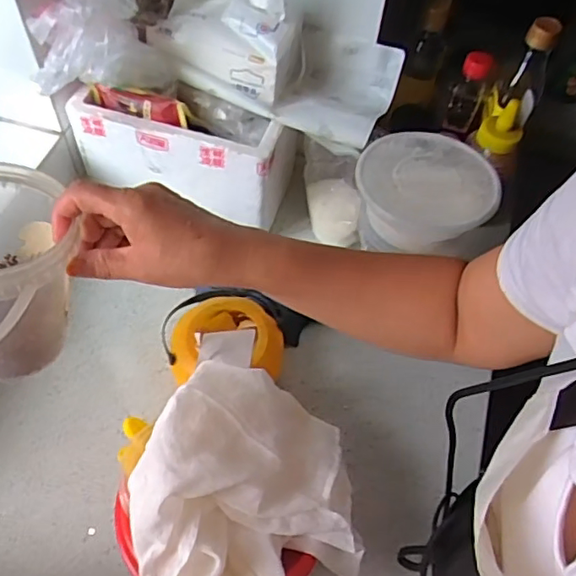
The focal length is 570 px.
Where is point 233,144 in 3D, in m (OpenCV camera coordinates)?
(-0.063, -0.164, 0.656)

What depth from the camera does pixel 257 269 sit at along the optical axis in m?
0.390

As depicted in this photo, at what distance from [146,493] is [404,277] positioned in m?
0.251

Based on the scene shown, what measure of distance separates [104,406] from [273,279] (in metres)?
0.349

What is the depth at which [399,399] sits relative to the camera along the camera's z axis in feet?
2.177

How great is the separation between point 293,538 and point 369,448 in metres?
0.190

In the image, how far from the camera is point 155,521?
0.403 meters

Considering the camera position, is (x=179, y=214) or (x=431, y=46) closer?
(x=179, y=214)

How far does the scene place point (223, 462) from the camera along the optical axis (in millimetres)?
446

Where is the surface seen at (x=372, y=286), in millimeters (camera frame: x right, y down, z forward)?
(62, -1, 423)

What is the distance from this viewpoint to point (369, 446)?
637 millimetres

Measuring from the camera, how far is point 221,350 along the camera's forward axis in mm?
599

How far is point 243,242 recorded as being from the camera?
38.8cm

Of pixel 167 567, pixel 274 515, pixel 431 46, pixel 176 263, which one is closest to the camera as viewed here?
pixel 176 263

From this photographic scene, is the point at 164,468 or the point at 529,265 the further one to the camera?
the point at 164,468

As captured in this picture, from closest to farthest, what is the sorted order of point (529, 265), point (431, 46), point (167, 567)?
point (529, 265), point (167, 567), point (431, 46)

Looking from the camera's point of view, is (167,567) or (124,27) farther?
(124,27)

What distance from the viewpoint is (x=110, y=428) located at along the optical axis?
2.064 ft

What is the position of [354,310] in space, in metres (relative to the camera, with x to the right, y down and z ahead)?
(0.050, 0.017, 0.428)

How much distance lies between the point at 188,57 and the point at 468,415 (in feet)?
1.706

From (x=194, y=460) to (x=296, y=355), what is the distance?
0.276m

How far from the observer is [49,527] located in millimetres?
569

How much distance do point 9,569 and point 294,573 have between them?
0.994 ft
